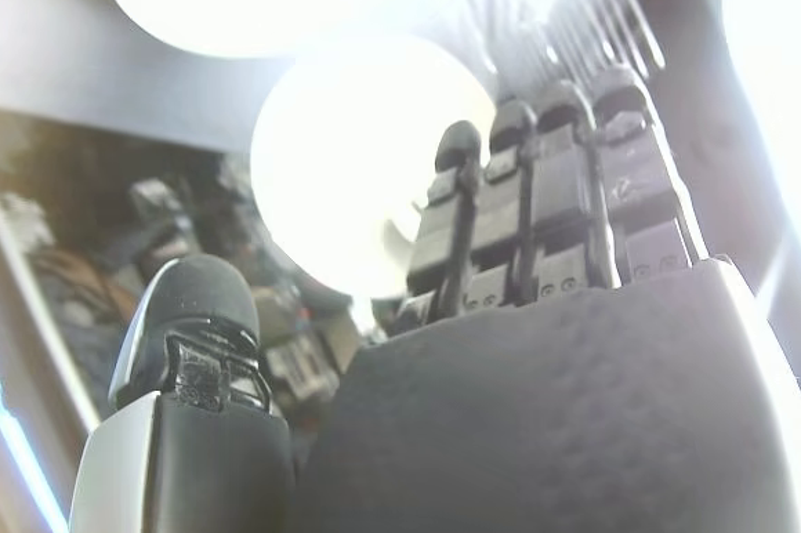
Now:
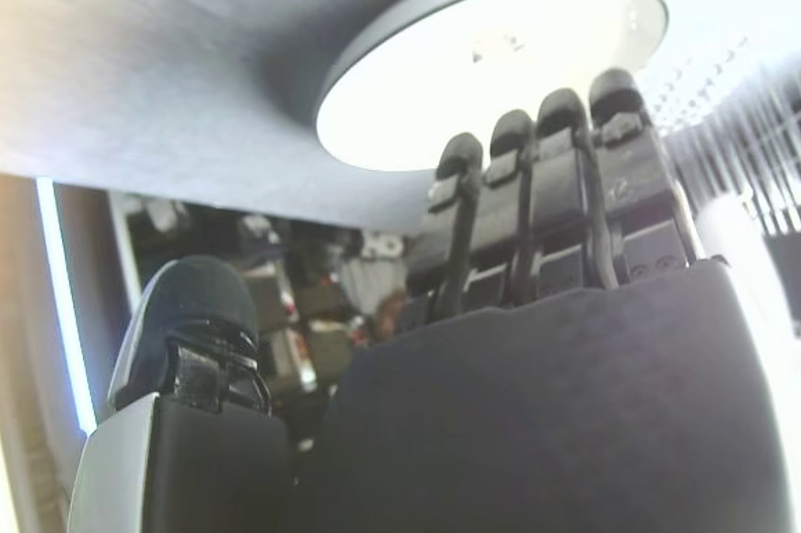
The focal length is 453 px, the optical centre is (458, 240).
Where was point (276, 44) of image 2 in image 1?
out of view
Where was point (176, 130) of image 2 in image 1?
[3, 27]
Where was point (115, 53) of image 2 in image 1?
out of view
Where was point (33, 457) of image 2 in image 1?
out of view
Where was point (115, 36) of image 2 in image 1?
out of view
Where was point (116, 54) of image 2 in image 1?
out of view
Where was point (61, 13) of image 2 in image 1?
out of view
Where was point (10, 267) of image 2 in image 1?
out of view
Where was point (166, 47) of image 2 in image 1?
out of view
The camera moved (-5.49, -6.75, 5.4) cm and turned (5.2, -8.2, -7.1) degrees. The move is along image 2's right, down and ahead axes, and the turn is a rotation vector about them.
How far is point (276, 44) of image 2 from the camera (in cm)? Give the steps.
Match in image 1: out of view, so can't triangulate
Depth ≈ 20.4 cm
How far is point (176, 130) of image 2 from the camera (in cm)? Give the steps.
Match in image 1: (3, 27)
Lens distortion: too large to triangulate
Depth ≈ 24.3 cm
